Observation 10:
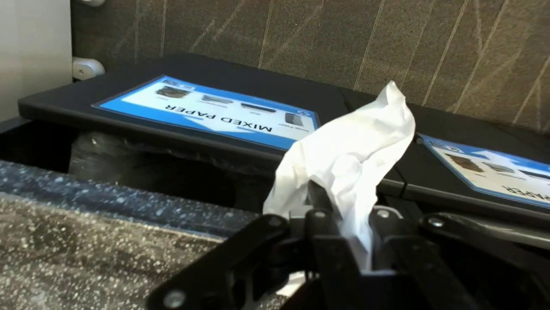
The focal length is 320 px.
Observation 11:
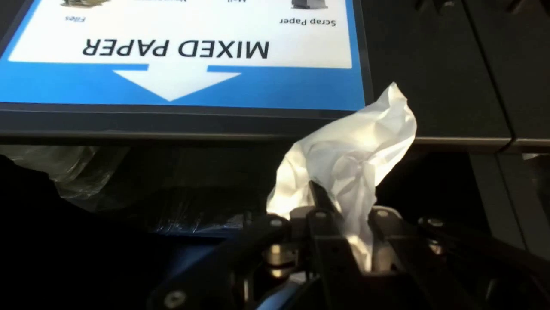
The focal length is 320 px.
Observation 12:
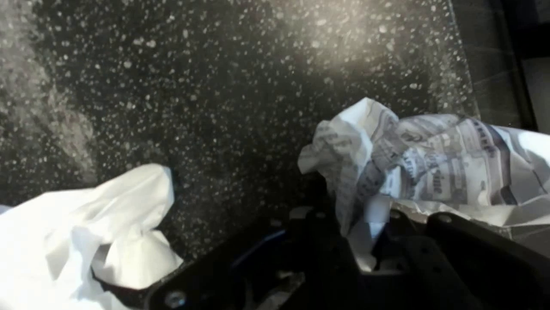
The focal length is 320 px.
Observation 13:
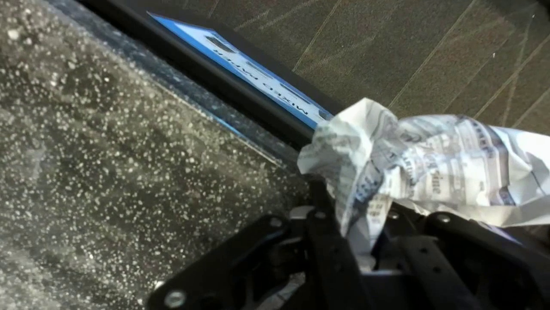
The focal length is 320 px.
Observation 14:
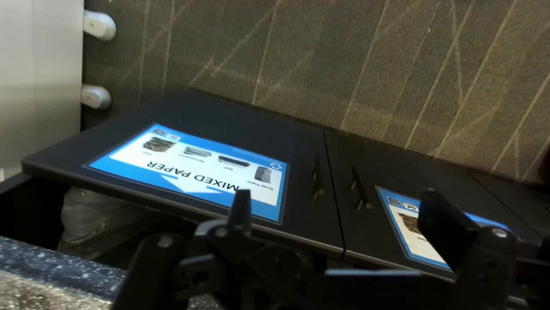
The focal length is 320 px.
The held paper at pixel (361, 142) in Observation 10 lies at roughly 5.9 inches from the camera.
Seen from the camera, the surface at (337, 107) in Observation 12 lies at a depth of 6.4 inches.
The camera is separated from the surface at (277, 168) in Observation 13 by 6.6 inches.
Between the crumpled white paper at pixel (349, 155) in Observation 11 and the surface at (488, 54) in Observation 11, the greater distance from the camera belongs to the surface at (488, 54) in Observation 11.
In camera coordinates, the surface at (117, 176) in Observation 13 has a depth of 7.2 inches.
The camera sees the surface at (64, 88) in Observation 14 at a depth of 39.2 inches.
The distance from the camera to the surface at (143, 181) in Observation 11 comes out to 18.9 inches.
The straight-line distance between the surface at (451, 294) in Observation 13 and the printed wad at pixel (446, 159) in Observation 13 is 2.8 inches.
